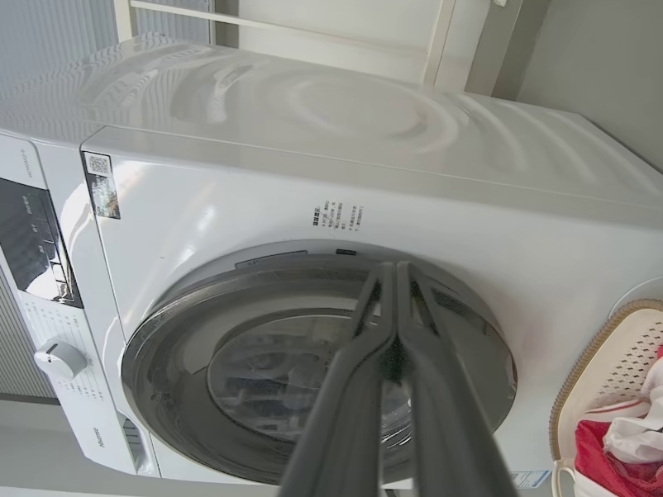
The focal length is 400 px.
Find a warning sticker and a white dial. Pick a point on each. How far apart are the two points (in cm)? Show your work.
Warning sticker: pixel (338, 215), depth ≈ 40.9 cm
White dial: pixel (59, 359), depth ≈ 50.9 cm
Difference in the image plane ≈ 42.0 cm
Depth difference = 50.9 - 40.9 = 10.0 cm
Straight-line distance = √(difference in the image plane² + depth difference²) = √(42.0² + 10.0²) = 43.2 cm
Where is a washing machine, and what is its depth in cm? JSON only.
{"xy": [206, 179], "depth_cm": 38.4}
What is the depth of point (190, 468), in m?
0.669
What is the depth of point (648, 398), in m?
0.499
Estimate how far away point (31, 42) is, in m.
1.124
